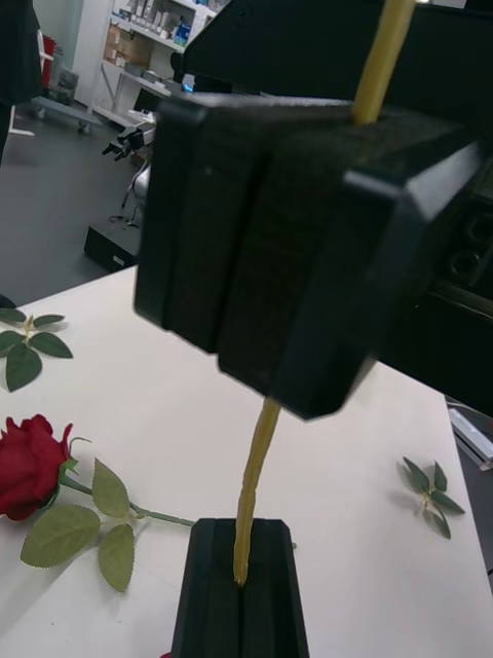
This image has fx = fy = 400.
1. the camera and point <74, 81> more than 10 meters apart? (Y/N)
N
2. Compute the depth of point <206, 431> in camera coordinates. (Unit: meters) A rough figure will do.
0.52 meters
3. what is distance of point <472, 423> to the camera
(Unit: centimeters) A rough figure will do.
266 centimeters
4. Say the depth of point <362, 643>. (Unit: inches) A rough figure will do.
15 inches
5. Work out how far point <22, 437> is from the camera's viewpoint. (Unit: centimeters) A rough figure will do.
34 centimeters
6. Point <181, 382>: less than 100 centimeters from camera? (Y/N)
Y
